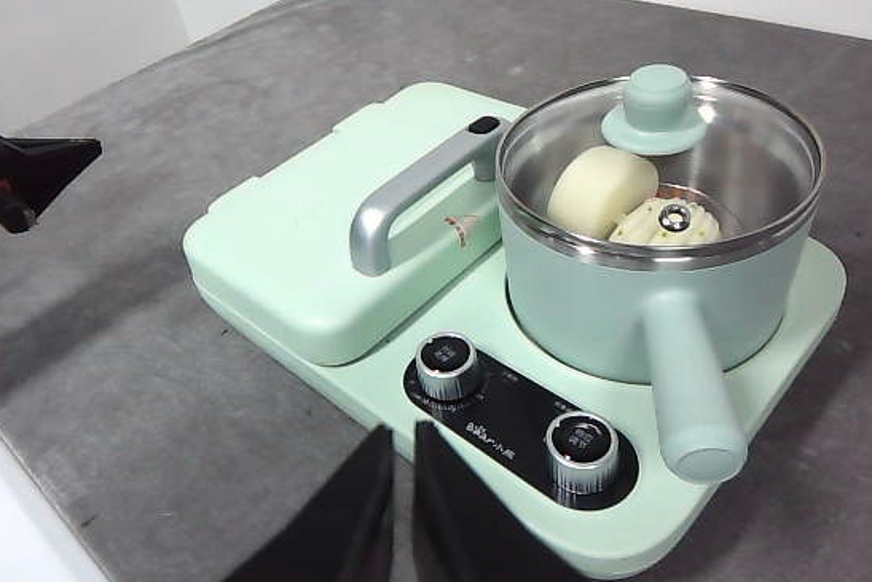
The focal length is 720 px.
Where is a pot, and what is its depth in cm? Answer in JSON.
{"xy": [644, 313], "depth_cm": 33.1}
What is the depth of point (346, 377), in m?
0.407
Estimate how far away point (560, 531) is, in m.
0.321
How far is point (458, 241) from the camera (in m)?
0.441
